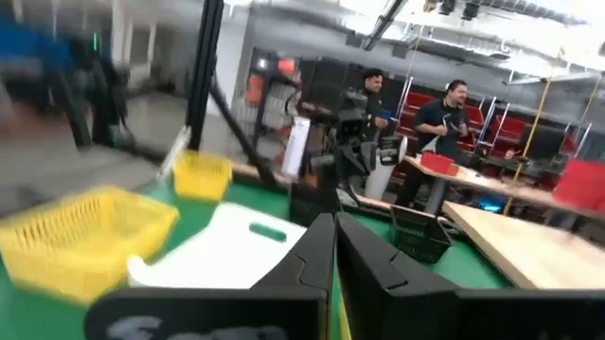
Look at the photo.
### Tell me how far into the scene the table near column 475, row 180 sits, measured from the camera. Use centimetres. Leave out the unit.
236.2

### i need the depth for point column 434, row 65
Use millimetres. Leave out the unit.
4306

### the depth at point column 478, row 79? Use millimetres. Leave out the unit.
4150

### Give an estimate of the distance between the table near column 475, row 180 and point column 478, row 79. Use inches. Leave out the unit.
97.0

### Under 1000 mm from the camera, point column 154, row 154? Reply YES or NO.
YES

